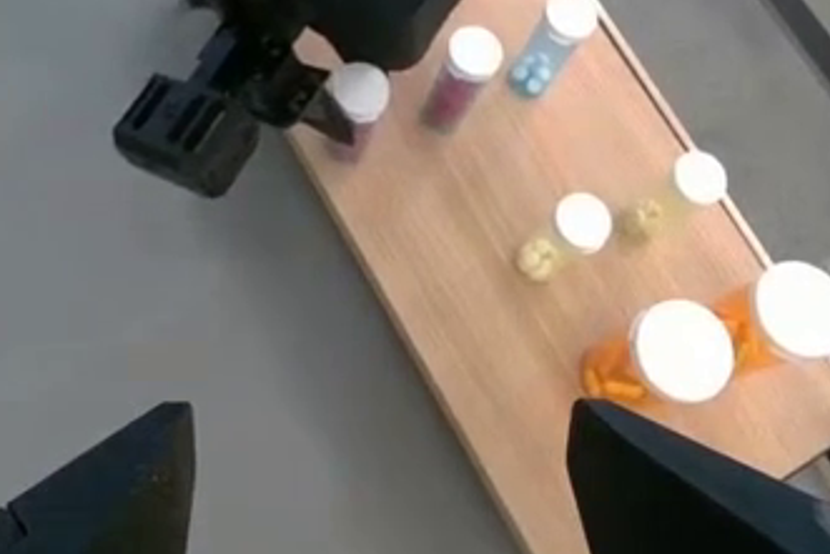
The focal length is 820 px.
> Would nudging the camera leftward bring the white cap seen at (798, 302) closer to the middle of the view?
no
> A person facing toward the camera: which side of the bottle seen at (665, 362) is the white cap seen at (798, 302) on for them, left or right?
left
